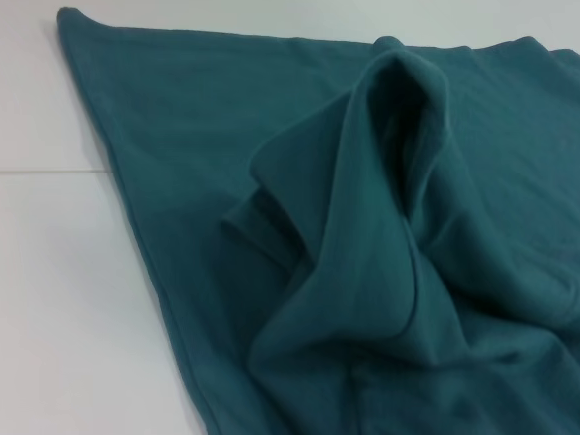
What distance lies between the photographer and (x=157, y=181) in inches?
12.39

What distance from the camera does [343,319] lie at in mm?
227

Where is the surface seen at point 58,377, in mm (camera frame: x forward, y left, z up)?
(215, 82, -57)

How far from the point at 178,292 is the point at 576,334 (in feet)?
0.629

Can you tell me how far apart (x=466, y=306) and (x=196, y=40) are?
0.953 ft

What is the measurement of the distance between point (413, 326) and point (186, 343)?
87mm

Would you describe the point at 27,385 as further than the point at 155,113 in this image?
No

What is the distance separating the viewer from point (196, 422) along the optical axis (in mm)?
214

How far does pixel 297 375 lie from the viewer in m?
0.235

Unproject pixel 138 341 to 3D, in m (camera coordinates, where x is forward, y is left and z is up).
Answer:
(0.235, 0.059, -0.048)

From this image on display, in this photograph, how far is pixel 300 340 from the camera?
0.240 m

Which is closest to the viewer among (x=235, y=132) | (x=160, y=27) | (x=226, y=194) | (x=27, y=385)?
(x=27, y=385)

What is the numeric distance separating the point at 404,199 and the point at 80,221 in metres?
0.149

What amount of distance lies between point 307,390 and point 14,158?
0.615 ft

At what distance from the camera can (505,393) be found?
0.257 m

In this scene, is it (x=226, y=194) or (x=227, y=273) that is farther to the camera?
(x=226, y=194)

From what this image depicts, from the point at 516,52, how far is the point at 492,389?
436 mm

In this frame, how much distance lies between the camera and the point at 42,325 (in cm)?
23.0

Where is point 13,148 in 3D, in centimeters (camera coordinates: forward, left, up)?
(31.1, 14.1, 3.5)

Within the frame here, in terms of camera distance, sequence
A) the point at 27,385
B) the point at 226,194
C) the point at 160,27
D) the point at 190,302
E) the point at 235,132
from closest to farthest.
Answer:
the point at 27,385
the point at 190,302
the point at 226,194
the point at 235,132
the point at 160,27

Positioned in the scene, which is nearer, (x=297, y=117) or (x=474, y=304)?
(x=474, y=304)

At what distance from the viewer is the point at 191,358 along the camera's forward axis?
0.754ft

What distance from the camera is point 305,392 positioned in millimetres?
230
